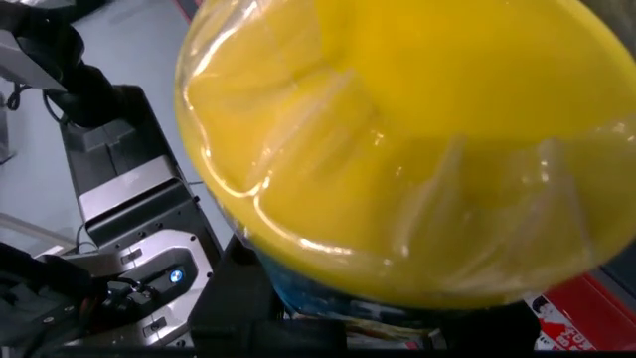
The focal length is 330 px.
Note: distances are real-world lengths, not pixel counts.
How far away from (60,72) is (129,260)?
0.950 ft

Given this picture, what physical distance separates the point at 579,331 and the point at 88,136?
851 millimetres

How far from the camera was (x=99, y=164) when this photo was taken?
0.52m

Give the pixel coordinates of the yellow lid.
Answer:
[418,149]

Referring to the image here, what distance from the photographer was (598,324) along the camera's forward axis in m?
0.51

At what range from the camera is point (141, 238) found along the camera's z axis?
475 millimetres

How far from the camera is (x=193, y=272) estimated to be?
0.44m

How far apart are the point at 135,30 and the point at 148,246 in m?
2.18

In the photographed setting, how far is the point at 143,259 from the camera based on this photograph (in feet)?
1.49

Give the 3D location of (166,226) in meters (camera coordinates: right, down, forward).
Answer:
(-0.221, 0.067, 0.481)

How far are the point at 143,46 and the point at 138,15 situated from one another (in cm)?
33.7

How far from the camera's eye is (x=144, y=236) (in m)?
0.48

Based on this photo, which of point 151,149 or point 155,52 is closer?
point 151,149

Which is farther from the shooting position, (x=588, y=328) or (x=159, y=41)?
(x=159, y=41)

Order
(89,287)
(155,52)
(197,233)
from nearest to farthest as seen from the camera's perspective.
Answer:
(89,287)
(197,233)
(155,52)

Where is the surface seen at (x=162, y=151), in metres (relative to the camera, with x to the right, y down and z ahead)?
(-0.248, -0.047, 0.525)

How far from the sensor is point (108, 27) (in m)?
2.19

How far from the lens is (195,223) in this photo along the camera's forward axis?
48.4cm
